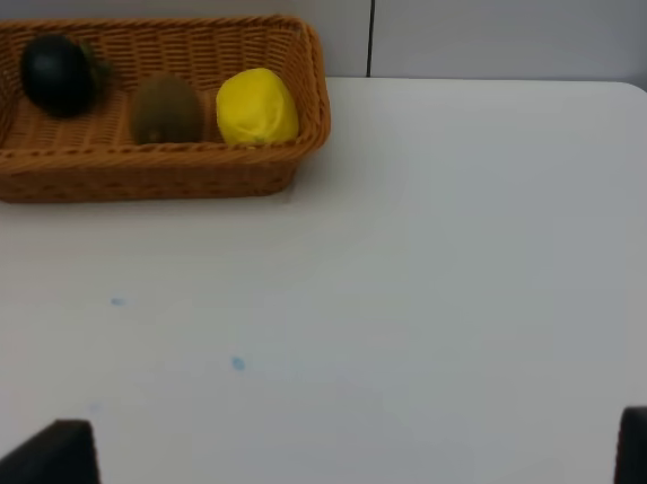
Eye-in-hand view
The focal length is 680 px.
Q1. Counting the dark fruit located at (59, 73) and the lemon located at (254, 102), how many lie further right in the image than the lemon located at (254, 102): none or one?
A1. None

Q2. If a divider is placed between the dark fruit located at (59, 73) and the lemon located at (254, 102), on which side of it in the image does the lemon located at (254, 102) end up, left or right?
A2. Right

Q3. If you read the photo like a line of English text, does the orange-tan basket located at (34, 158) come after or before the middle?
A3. Before

